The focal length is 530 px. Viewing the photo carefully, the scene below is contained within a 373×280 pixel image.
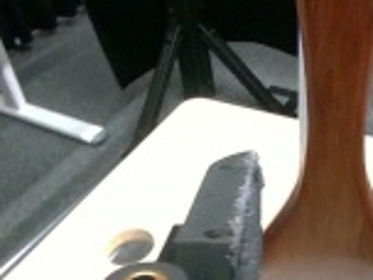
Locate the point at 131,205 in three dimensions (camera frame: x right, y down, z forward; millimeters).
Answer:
(-56, 70, 594)

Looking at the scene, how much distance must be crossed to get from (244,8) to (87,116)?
2.142ft

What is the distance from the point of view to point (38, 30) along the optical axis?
2480mm

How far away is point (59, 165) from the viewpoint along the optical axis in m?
1.746

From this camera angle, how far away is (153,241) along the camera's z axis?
1.794 feet

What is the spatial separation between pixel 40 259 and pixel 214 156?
0.216m

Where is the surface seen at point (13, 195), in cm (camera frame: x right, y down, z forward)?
(-48.5, 16.2, 167.1)

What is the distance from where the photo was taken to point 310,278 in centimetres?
10.9

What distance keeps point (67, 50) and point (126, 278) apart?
2334mm

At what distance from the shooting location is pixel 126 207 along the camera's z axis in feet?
1.938

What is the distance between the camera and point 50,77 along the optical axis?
7.111 ft

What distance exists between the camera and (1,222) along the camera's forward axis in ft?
5.207

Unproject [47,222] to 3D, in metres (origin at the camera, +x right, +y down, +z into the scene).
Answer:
(-0.366, 0.227, 1.556)

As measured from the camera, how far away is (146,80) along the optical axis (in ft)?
6.739

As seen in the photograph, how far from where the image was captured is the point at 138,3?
173.6 centimetres

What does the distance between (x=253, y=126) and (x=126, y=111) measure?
1.283 m
